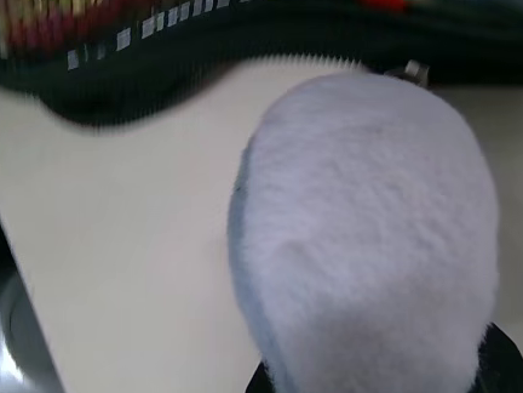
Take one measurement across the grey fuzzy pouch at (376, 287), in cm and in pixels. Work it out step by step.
Real size ≈ 3.6 cm
Opposite edges: (235, 291), (496, 285)
Size in the image = √((496 - 235)² + (291 - 285)²) = 261 px
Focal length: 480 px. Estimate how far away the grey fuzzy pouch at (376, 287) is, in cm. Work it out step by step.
Distance from the camera = focal length · real size / size in the image = 480 · 3.6 / 261 = 6.6 cm
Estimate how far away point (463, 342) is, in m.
0.065
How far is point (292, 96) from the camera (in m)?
0.071
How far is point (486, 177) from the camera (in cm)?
6.9
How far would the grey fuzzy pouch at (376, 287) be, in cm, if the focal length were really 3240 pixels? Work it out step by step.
Distance from the camera = focal length · real size / size in the image = 3240 · 3.6 / 261 = 44.7 cm
